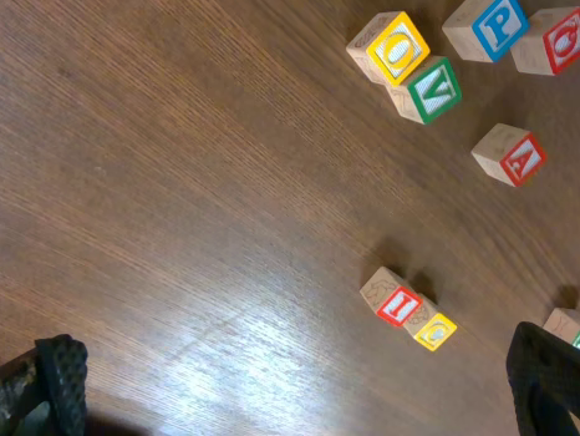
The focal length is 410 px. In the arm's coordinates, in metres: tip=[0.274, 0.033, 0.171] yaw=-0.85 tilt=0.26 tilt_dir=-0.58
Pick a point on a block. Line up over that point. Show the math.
Block: at (509, 155)
Spot straight below the gripper: (213, 159)
Error right in the image ≈ 0.200 m
Error up in the image ≈ 0.000 m
Image right, in the arm's axes = (cos(yaw), sin(yaw)) = (cos(-0.85), sin(-0.85)) = (0.660, -0.751)
Image up, in the arm's axes = (-sin(yaw), cos(yaw)) = (0.751, 0.660)
Move = error right × image right + error up × image up = 0.200 × (0.660, -0.751) + 0.000 × (0.751, 0.660) = (0.132, -0.150) m
Goal = tip + move = (0.274, 0.033) + (0.132, -0.150) = (0.406, -0.117) m
Distance to move = √(0.132² + (-0.150)²) = 0.200 m
Lined up already (within 0.02 m)? 0.200 ≥ 0.02, so no
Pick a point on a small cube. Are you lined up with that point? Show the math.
Small cube: at (570, 325)
Spot straight below the gripper: (213, 159)
Error right in the image ≈ 0.330 m
Error up in the image ≈ -0.178 m
Image right, in the arm's axes = (cos(yaw), sin(yaw)) = (cos(-0.85), sin(-0.85)) = (0.660, -0.751)
Image up, in the arm's axes = (-sin(yaw), cos(yaw)) = (0.751, 0.660)
Move = error right × image right + error up × image up = 0.330 × (0.660, -0.751) + (-0.178) × (0.751, 0.660) = (0.084, -0.365) m
Goal = tip + move = (0.274, 0.033) + (0.084, -0.365) = (0.358, -0.332) m
Distance to move = √(0.084² + (-0.365)²) = 0.375 m
Lined up (within 0.02 m)? 0.375 ≥ 0.02, so no
